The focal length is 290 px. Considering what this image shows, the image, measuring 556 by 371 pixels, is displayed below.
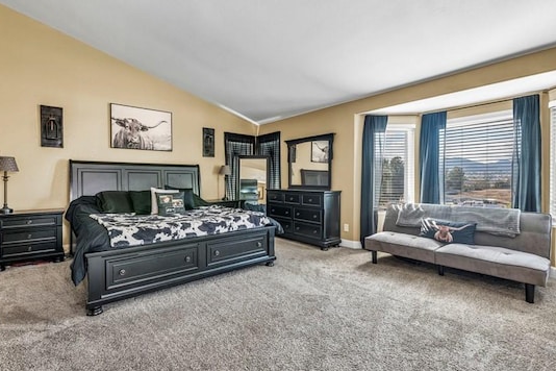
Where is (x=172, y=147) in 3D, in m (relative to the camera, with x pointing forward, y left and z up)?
(5.58, 2.05, 0.74)

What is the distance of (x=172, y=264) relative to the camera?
124 inches

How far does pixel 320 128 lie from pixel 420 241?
8.87ft

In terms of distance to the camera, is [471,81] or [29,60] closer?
[471,81]

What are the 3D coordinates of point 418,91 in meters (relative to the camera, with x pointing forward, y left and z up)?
(4.00, -1.93, 1.30)

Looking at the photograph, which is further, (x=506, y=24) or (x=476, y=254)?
(x=476, y=254)

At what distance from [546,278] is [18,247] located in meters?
6.10

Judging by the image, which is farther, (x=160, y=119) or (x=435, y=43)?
(x=160, y=119)

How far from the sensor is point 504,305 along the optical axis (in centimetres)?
279

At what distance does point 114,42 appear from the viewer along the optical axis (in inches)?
172

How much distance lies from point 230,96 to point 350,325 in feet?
14.7

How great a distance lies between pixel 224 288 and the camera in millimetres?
3195

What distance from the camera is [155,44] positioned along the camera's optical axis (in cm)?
414

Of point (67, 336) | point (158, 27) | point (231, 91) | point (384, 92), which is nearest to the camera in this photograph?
point (67, 336)

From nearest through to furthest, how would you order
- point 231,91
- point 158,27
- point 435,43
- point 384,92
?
1. point 435,43
2. point 158,27
3. point 384,92
4. point 231,91

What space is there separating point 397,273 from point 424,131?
242cm

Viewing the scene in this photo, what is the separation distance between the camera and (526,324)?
8.05 feet

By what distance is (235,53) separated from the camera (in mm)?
3911

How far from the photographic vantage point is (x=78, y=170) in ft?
15.0

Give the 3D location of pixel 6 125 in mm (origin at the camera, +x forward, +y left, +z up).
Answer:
(4087, 3884, 861)

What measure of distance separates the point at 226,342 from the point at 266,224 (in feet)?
6.49

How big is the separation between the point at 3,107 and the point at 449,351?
5.94 m

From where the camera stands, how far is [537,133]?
12.2 ft
